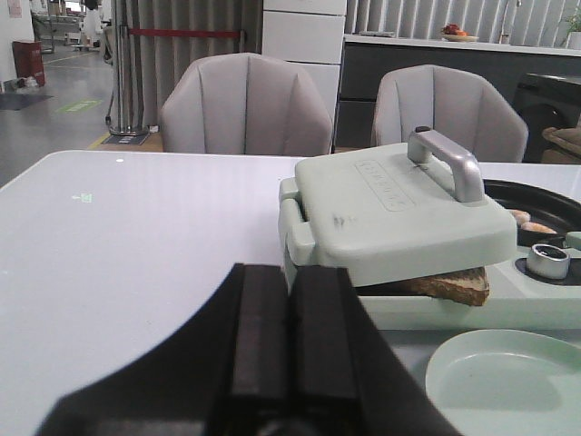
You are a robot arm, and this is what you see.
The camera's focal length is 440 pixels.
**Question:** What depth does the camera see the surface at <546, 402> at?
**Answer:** about 34.1 cm

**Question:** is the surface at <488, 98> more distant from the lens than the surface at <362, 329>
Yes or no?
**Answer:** yes

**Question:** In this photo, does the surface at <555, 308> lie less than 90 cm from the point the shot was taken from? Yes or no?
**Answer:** yes

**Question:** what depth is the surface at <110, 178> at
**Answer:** about 73.7 cm

